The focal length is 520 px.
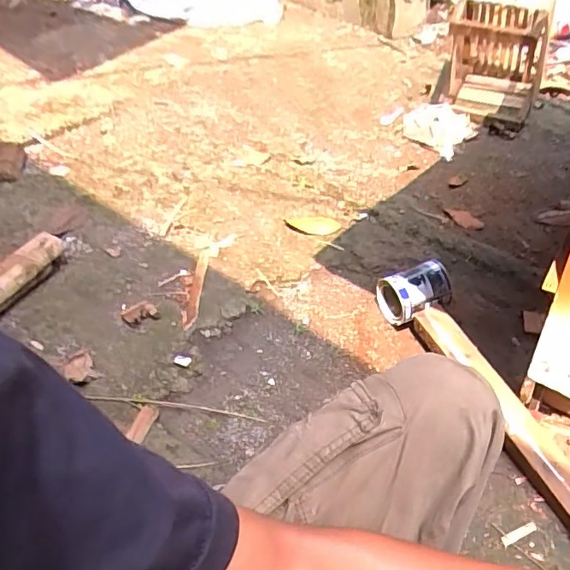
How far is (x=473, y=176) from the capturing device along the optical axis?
1549mm

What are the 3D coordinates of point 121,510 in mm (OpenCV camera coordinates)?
(-75, 106, 247)

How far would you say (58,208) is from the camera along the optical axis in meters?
1.52

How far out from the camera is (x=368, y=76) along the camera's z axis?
2095 mm

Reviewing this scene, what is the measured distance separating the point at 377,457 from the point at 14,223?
1335mm

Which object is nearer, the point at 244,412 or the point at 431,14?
the point at 244,412

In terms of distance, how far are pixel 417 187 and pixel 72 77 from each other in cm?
119.4

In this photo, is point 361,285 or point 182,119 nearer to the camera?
point 361,285

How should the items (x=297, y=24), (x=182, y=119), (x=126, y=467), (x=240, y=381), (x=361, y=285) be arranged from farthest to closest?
(x=297, y=24), (x=182, y=119), (x=361, y=285), (x=240, y=381), (x=126, y=467)

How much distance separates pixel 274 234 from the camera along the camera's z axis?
1.37 metres

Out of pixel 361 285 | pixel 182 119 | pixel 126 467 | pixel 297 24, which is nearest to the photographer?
pixel 126 467

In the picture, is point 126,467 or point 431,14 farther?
point 431,14

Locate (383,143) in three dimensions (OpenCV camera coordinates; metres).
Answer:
(0.316, -0.412, 1.704)

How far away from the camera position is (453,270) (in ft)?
3.98

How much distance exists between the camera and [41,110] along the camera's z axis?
1.90m

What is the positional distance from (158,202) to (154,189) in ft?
0.20

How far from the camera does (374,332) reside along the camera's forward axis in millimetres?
1109

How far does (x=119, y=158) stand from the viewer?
5.442 feet

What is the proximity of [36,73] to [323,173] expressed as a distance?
3.364 ft

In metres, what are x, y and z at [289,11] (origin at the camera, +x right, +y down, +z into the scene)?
(0.068, -1.117, 2.620)

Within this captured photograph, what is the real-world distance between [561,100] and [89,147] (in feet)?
5.06

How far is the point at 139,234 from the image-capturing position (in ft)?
4.63

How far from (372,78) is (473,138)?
52.1 cm
